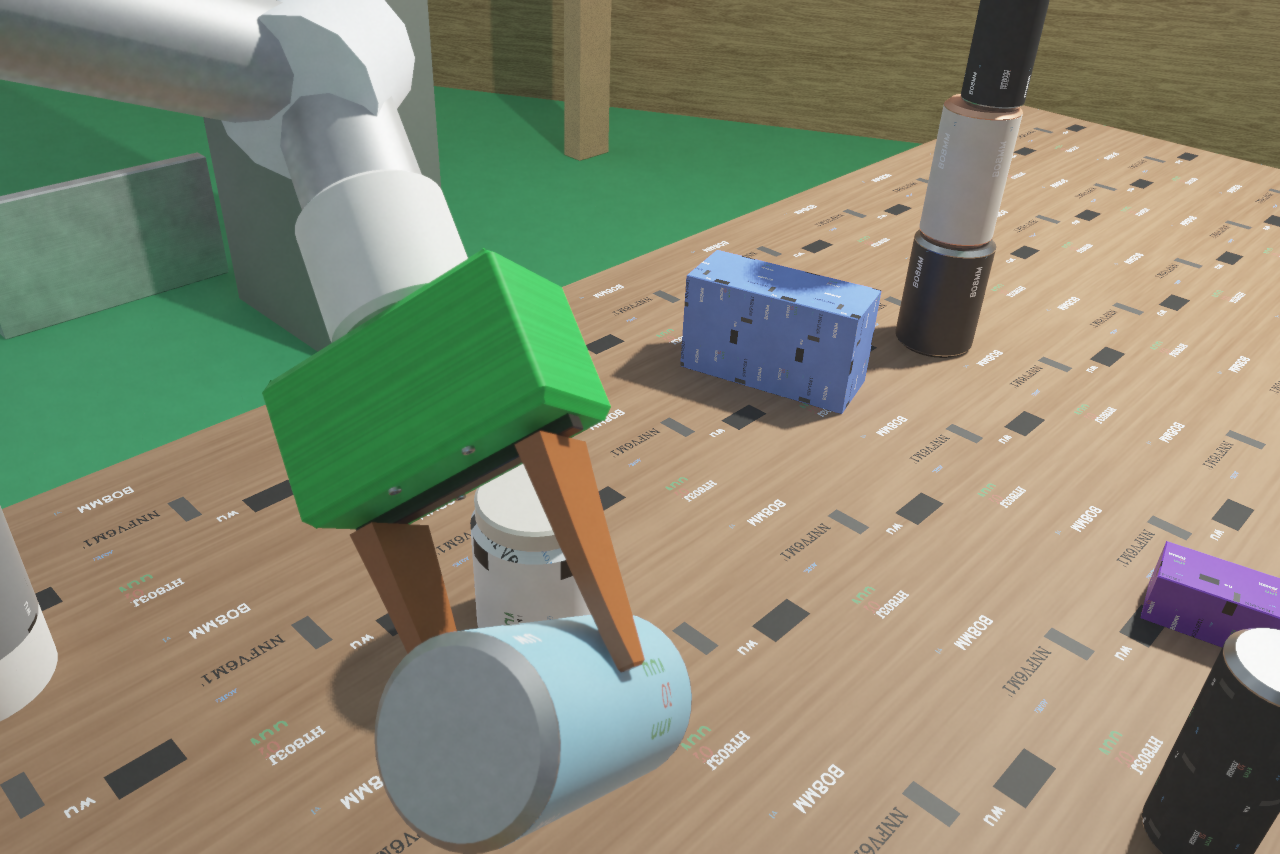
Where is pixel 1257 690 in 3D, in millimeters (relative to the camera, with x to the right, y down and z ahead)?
(281, 120, 465)

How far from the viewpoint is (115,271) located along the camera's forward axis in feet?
7.74

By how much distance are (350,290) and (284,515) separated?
411 millimetres

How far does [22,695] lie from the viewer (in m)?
0.59

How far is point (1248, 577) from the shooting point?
26.41 inches

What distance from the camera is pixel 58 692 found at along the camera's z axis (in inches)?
23.76

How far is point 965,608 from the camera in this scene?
692 mm

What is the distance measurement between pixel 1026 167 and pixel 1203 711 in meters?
1.11

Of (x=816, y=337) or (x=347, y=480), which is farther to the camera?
(x=816, y=337)

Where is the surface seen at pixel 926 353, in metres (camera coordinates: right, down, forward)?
(0.273, -0.070, 0.976)

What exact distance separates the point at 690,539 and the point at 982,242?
40.9cm

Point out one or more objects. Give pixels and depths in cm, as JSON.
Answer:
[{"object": "can", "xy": [968, 174], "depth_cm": 88.4}]

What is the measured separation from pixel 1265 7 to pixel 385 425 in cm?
366.5

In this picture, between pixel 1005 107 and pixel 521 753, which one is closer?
pixel 521 753

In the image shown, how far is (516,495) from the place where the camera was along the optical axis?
23.95 inches

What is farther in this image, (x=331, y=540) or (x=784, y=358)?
(x=784, y=358)

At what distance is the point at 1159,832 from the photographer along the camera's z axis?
21.08 inches

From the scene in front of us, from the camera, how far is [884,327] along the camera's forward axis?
1027 millimetres
